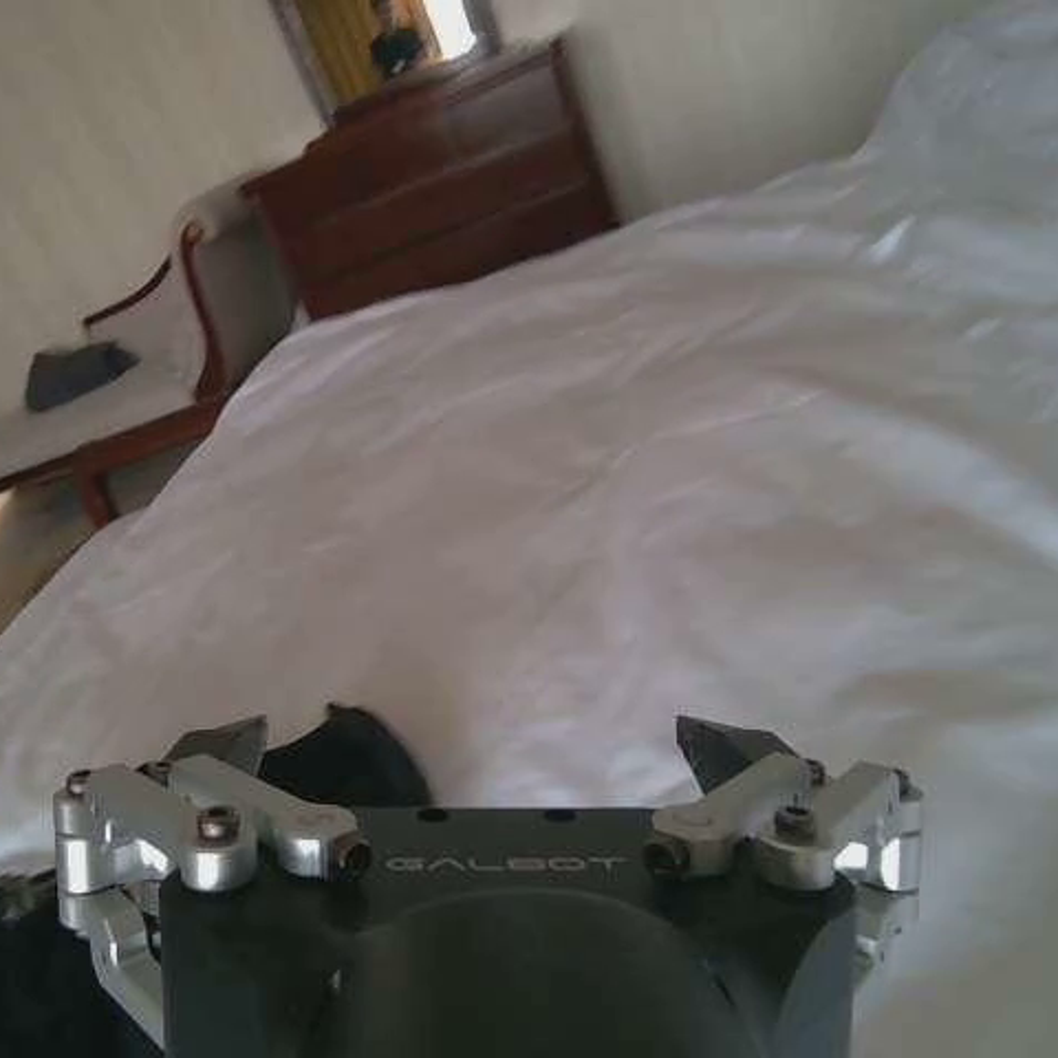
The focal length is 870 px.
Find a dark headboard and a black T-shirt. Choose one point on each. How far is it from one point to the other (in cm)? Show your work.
Dark headboard: at (470, 177), depth ≈ 277.0 cm
Black T-shirt: at (395, 49), depth ≈ 301.1 cm
Gap in the image plane ≈ 60.9 cm
Depth gap = 301.1 - 277.0 = 24.1 cm
Distance = sqrt(gap in the image plane^2 + depth gap^2) = sqrt(60.9^2 + 24.1^2) = 65.5 cm
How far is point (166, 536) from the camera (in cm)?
102.7
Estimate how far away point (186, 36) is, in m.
3.13
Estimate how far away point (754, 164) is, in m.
3.01
